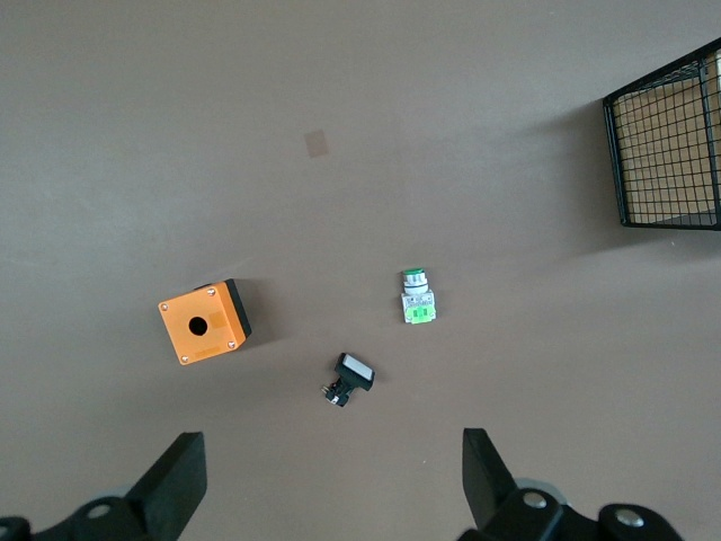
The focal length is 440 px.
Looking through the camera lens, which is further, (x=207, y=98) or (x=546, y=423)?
(x=546, y=423)

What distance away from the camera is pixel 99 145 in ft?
1.731

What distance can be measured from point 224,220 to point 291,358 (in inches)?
7.64

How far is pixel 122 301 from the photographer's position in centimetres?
55.6

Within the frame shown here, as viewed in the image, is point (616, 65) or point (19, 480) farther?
point (19, 480)

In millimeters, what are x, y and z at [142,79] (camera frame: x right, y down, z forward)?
(-264, -233, 516)

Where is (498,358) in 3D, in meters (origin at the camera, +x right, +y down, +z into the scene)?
(0.173, 0.107, 0.561)

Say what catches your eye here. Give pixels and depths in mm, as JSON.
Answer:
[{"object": "green-capped button", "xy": [416, 296], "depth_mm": 523}, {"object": "small black-and-white switch", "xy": [354, 378], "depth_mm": 535}]

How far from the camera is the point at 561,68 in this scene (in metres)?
0.509

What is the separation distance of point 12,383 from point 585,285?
754 mm

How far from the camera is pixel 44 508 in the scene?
1.967 feet

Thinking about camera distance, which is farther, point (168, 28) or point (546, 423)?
point (546, 423)

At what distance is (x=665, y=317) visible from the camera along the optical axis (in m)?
0.550

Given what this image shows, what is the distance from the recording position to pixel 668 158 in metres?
0.507

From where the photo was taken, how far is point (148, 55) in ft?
1.678

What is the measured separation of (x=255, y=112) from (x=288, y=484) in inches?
19.10

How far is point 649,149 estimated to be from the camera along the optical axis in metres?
0.508

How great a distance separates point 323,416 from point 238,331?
0.547 feet
